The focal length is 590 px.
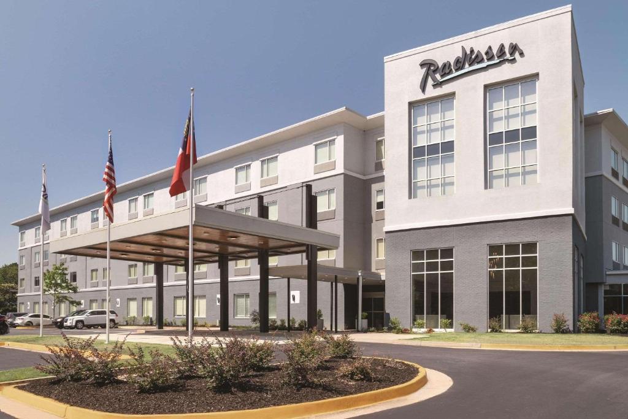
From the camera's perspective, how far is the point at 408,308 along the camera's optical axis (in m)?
36.8

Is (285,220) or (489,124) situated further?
(285,220)

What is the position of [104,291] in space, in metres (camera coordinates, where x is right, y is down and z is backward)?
(-24.43, 9.59, -69.31)

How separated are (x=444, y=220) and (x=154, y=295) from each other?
116 ft

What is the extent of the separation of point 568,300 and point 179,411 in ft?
88.4

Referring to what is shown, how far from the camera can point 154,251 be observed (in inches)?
1430

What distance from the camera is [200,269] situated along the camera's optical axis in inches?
2176

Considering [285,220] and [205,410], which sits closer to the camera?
[205,410]

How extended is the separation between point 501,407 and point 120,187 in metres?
62.6

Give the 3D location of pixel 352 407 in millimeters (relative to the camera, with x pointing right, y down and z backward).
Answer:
(703, 3622, -10898)

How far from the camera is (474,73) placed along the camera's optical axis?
35969 mm

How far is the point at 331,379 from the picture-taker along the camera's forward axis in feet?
40.3

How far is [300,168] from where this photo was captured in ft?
153

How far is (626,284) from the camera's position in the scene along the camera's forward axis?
4200 cm

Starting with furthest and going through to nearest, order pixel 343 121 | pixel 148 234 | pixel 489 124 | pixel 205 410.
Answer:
pixel 343 121 > pixel 489 124 > pixel 148 234 > pixel 205 410

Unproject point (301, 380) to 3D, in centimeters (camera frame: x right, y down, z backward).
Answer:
(-24, 332, -1156)

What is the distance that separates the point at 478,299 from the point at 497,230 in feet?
13.6

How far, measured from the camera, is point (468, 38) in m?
36.3

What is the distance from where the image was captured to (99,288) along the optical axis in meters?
69.7

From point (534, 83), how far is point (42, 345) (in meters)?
29.0

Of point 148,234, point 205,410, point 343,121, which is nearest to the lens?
point 205,410

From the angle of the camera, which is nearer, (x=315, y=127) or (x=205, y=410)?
(x=205, y=410)

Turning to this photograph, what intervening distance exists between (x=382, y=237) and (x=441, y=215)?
7.71 metres
